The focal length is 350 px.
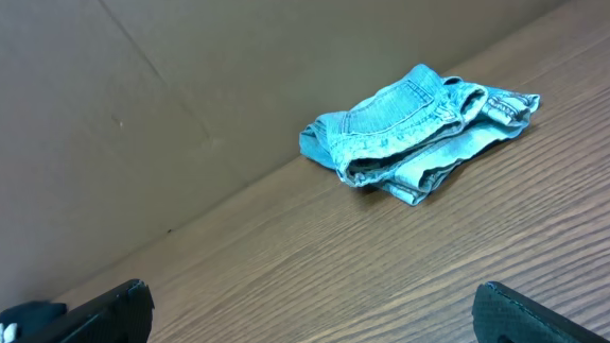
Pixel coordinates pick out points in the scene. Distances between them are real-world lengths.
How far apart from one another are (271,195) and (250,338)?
0.857 feet

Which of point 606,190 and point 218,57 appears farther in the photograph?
point 218,57

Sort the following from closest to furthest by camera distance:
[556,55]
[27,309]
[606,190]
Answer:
[606,190] → [556,55] → [27,309]

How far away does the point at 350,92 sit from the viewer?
0.596m

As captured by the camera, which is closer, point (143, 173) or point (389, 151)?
point (389, 151)

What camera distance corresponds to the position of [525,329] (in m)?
0.071

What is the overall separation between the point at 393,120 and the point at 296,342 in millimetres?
313

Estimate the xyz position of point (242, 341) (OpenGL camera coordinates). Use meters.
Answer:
(-0.062, -0.169, -0.341)

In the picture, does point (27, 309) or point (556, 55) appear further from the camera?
point (27, 309)

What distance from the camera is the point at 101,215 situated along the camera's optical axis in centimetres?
63.4

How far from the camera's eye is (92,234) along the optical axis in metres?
0.653

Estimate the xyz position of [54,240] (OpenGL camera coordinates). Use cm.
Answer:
(-46.8, -12.9, -64.6)

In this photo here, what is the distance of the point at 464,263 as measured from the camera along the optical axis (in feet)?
0.910

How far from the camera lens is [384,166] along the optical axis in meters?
0.386

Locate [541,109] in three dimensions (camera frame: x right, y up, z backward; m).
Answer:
(0.265, 0.069, -0.376)

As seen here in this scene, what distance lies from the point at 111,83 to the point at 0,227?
353mm

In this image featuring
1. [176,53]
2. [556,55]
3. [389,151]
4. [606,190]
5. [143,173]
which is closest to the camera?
[606,190]

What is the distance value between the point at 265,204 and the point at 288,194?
0.043 metres

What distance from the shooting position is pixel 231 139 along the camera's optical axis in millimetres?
603

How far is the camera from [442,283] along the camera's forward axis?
10.79 inches

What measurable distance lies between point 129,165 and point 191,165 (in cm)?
10.1

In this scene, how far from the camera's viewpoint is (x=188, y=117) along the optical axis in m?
0.571

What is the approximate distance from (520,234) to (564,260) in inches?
1.51
